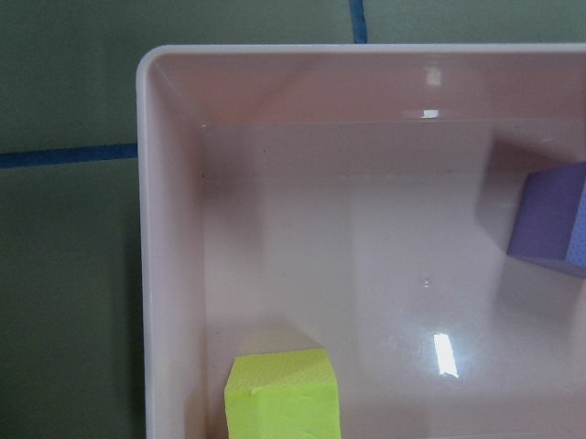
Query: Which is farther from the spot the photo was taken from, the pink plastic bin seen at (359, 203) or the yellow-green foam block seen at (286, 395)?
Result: the pink plastic bin
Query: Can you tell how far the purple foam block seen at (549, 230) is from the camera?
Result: roughly 0.262 m
